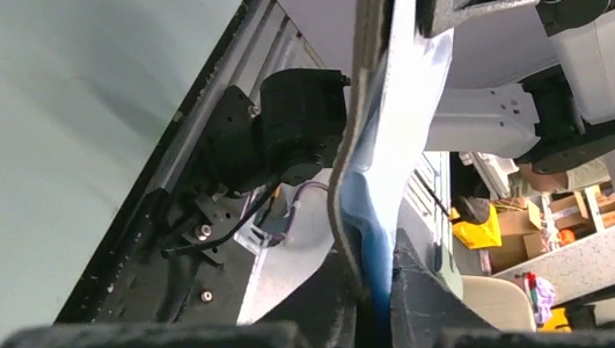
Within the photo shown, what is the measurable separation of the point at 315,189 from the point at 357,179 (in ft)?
1.800

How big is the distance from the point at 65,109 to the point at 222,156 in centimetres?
13.2

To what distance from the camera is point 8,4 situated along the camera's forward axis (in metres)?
0.395

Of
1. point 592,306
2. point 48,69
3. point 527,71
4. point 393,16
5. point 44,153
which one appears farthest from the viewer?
point 592,306

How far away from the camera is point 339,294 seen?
9.3 cm

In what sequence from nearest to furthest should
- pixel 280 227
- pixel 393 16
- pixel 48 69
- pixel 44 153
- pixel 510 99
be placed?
pixel 393 16
pixel 44 153
pixel 48 69
pixel 510 99
pixel 280 227

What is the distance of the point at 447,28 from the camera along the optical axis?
0.113 meters

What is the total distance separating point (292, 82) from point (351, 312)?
1.170 ft

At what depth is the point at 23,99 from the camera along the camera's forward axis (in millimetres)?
379

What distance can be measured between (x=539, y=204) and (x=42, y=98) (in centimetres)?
397.4

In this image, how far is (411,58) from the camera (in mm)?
96

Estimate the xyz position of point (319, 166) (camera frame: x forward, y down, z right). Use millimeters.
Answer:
(429, -6, 11)

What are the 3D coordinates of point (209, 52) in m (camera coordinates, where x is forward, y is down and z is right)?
(0.563, -0.131, -0.104)

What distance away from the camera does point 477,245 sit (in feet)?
11.033

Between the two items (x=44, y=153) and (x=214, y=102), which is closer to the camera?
(x=44, y=153)

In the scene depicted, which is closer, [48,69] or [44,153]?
[44,153]

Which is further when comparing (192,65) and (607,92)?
(192,65)

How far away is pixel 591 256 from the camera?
11.521 feet

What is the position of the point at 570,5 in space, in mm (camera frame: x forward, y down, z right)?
(256, -93, 145)

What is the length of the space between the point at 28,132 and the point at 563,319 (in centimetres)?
424.2

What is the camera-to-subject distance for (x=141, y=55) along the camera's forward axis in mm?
484

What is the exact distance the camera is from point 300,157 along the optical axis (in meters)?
0.423

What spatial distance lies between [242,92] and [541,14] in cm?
35.6
